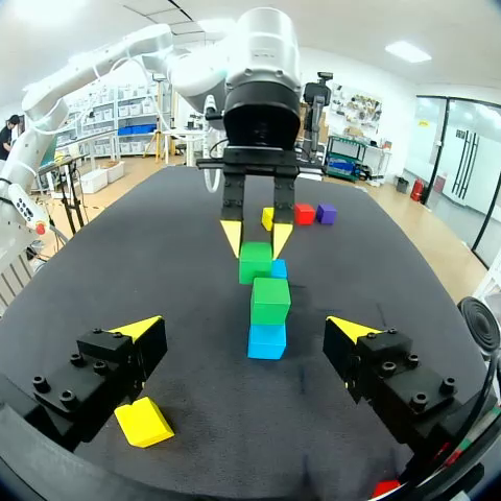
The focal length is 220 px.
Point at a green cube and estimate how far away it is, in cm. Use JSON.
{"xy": [270, 296], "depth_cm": 17.3}
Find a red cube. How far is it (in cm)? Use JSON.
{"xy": [305, 214], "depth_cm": 40.1}
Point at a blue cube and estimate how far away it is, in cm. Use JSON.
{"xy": [265, 338], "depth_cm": 17.3}
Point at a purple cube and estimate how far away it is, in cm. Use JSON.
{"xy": [326, 213], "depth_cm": 41.4}
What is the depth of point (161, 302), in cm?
22.5
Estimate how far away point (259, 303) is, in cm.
16.7
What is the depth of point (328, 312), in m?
0.237
